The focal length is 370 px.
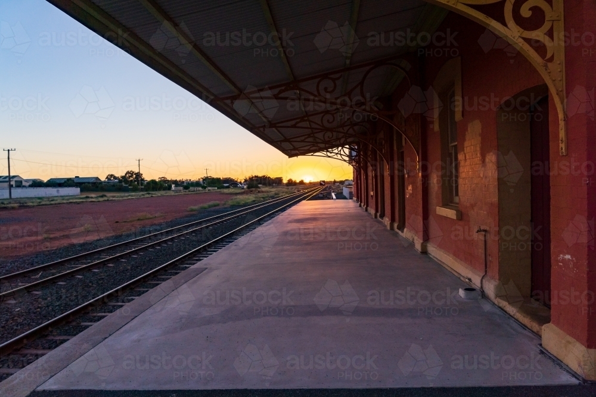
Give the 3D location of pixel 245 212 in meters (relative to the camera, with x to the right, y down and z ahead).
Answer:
(-3.56, 0.97, 24.92)

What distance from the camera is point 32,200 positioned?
184ft

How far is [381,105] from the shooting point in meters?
12.8

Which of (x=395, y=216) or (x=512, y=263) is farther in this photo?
(x=395, y=216)

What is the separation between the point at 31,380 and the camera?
11.4 feet

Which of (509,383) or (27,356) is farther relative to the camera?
(27,356)

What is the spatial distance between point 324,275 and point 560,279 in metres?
3.98

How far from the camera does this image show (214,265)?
26.6 ft

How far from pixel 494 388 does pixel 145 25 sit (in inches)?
223

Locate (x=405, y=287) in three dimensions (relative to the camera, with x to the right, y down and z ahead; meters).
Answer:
(1.71, 1.41, 5.85)

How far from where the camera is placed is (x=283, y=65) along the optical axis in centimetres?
743

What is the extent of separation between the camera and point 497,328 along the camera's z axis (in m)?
4.13

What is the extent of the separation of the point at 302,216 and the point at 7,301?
43.8 ft

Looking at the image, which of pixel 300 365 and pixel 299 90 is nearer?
pixel 300 365

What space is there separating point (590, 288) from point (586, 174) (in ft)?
3.07

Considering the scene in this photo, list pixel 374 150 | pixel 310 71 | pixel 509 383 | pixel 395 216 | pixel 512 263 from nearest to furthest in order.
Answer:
1. pixel 509 383
2. pixel 512 263
3. pixel 310 71
4. pixel 395 216
5. pixel 374 150

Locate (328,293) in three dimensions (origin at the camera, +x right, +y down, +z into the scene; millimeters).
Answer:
(461, 1460, 5648)

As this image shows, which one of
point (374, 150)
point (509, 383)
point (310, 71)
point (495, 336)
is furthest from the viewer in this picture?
point (374, 150)

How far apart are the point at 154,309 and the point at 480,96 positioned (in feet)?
18.3

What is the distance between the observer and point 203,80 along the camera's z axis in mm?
7305

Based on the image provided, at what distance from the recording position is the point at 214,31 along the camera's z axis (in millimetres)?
5520

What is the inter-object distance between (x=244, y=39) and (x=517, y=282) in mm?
5301

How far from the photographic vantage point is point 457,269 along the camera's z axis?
631 cm
